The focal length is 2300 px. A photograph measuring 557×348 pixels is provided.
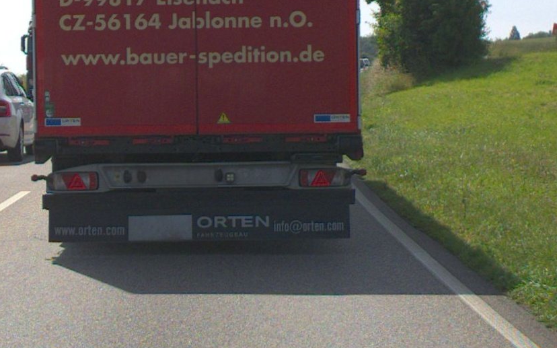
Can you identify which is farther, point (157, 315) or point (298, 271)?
point (298, 271)

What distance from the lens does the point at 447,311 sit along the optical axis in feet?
46.7

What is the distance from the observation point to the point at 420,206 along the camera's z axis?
23.8 m

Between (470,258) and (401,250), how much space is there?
0.73m

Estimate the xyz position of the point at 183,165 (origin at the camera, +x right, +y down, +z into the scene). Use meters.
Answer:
(-0.80, -0.07, 19.53)

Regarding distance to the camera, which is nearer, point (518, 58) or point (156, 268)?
point (156, 268)

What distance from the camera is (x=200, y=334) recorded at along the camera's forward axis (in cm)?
1280

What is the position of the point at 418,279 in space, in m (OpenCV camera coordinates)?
(0.99, 0.74, 16.34)

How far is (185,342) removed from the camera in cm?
1254

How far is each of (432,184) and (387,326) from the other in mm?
13096

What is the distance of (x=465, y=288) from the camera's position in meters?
15.6

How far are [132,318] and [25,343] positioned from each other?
1336mm

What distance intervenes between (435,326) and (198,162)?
6.56 meters

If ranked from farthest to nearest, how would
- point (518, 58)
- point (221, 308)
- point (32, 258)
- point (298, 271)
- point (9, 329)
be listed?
1. point (518, 58)
2. point (32, 258)
3. point (298, 271)
4. point (221, 308)
5. point (9, 329)

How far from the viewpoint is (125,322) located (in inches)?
533

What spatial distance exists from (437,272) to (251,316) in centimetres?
324

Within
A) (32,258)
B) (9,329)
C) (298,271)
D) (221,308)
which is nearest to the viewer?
(9,329)

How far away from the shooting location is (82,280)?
632 inches

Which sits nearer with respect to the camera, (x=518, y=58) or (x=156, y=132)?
(x=156, y=132)

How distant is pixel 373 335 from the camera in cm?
1299

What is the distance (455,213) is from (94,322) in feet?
28.9

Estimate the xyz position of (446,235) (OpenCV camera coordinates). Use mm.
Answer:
(1453, 524, 20151)

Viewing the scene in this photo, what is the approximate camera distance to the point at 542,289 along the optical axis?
1490 cm
